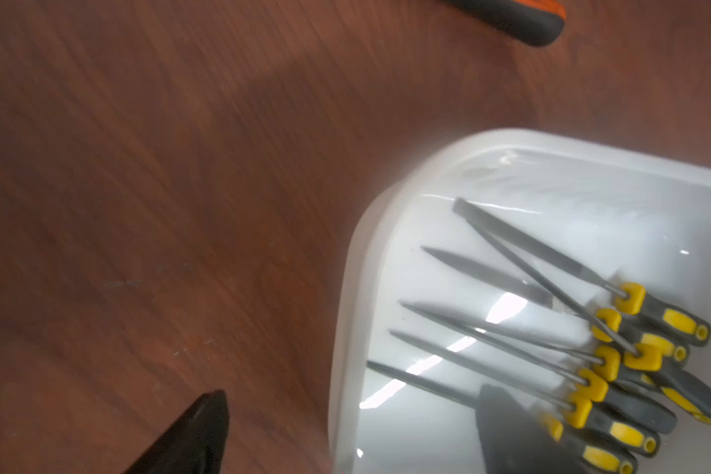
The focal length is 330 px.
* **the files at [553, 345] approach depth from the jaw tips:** 6.5 cm
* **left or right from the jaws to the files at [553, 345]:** Right
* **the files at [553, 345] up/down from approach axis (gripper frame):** Down by 5.5 cm
